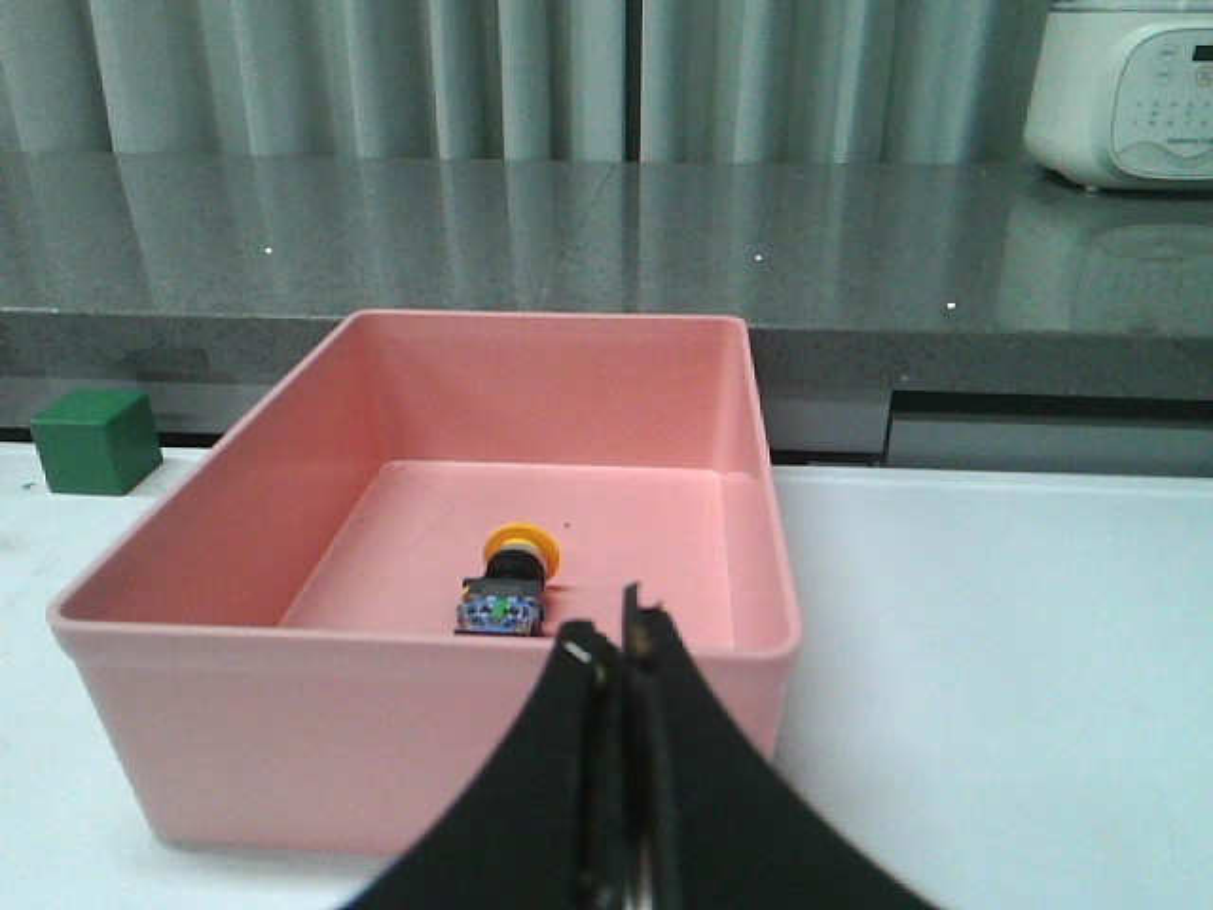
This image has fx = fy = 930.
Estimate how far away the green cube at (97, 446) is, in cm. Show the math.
Actual size ≈ 7.0 cm
Edges: (83, 389), (110, 494)
Size in pixels = √((110 - 83)² + (494 - 389)²) = 108 px
Distance from the camera = focal length · actual size / size in pixels = 930 · 7.0 / 108 = 60.3 cm
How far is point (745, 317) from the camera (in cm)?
58.2
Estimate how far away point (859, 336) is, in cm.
56.2
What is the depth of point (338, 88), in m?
1.162
